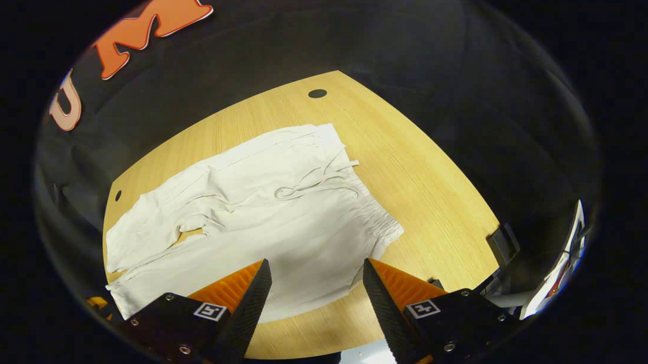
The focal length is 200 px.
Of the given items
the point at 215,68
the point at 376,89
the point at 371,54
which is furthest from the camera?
the point at 376,89

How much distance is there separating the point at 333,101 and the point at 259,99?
22.7 cm

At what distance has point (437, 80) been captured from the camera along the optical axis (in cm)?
54.8

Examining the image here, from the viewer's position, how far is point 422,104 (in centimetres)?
65.0

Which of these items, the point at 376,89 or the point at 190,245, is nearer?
the point at 190,245

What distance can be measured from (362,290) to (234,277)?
18.0 centimetres

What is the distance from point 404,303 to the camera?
0.254 ft

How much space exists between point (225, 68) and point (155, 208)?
1.443 ft

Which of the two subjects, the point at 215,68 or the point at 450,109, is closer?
the point at 215,68

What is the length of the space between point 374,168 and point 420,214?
12.0cm

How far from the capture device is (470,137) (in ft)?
1.85

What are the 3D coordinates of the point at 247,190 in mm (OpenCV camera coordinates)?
(-133, 16, 313)

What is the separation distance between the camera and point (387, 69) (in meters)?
0.54

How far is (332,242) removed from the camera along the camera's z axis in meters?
0.25

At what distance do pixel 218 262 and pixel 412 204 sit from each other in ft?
1.06

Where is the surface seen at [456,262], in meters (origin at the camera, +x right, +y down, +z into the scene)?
(0.209, 0.140, 0.216)

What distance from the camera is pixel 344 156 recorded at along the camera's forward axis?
325 mm

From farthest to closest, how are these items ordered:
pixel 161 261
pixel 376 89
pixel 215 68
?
pixel 376 89 > pixel 215 68 > pixel 161 261

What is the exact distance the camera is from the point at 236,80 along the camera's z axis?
1.370 feet

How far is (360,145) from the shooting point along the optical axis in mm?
353

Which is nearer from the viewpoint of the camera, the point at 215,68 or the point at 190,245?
the point at 190,245

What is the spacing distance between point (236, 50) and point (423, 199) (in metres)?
0.56

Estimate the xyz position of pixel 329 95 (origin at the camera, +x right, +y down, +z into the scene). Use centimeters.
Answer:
(1.8, -26.7, 46.7)
